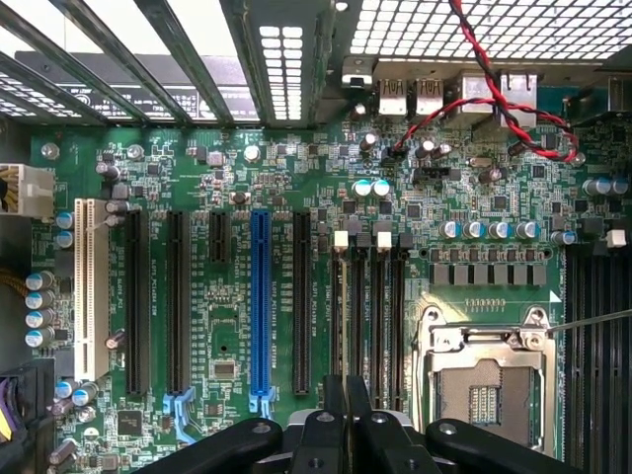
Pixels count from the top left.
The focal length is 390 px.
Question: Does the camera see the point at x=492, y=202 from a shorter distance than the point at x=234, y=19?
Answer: No.

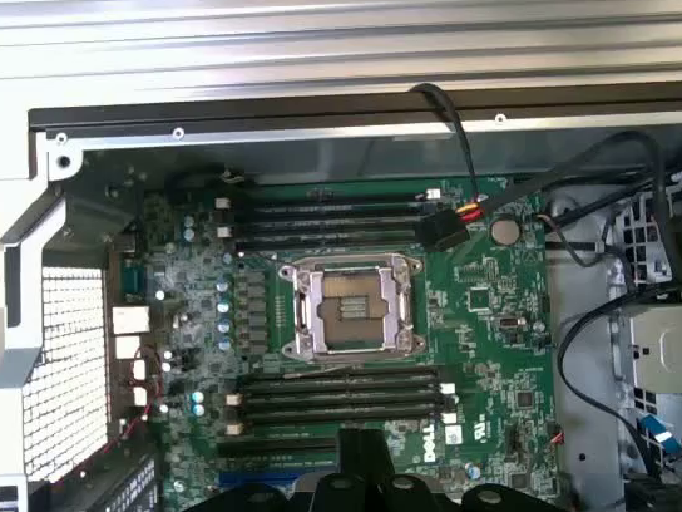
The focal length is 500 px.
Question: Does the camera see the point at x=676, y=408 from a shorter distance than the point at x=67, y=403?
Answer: No.

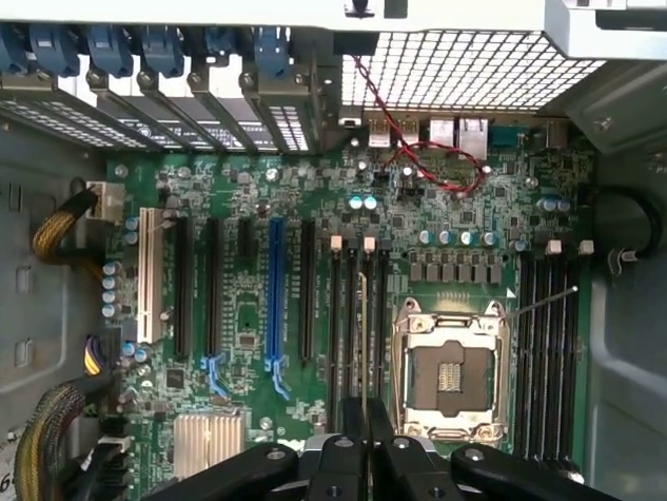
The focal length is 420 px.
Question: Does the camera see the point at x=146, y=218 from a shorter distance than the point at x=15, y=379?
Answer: No.

